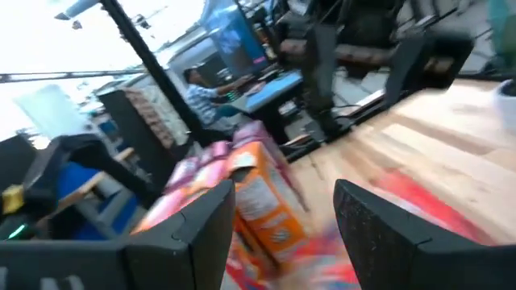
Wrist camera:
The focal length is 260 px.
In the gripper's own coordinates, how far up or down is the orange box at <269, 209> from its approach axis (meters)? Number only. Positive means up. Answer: -0.08
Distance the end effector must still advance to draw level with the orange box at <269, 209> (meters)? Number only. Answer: 0.10
